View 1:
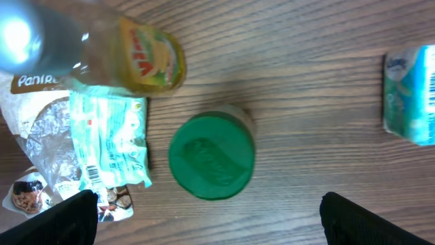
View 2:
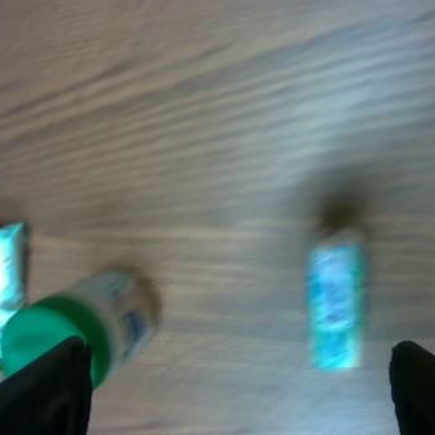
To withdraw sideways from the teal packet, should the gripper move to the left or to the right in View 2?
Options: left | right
left
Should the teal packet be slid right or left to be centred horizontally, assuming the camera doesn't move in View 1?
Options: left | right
left
